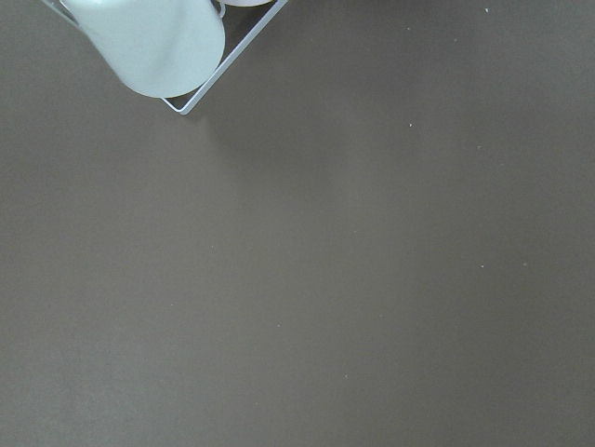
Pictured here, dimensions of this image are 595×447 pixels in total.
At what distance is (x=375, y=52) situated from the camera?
0.354 meters

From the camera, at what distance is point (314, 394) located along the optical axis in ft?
1.237

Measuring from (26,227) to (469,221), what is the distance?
1.234ft

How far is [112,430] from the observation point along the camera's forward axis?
0.381m

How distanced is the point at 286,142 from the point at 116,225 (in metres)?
0.160

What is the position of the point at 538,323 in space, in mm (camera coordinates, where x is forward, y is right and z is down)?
(371, 207, 84)

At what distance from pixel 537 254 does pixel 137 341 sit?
0.351 meters

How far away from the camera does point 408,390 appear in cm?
37.6

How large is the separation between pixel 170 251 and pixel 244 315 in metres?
0.083

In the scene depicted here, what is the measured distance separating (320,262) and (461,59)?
20.4cm

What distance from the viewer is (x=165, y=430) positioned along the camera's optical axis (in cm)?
38.0

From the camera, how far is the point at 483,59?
354 millimetres

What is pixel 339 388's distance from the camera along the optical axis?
37.7cm

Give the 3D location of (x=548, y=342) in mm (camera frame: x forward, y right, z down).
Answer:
(372, 216, 100)

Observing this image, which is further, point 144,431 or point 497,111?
point 144,431

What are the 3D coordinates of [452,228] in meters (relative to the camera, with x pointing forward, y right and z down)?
(0.365, 0.130, 0.002)

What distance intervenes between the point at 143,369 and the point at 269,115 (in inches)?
9.59

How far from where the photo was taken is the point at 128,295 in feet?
1.218

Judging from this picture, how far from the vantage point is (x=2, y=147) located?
1.188 feet
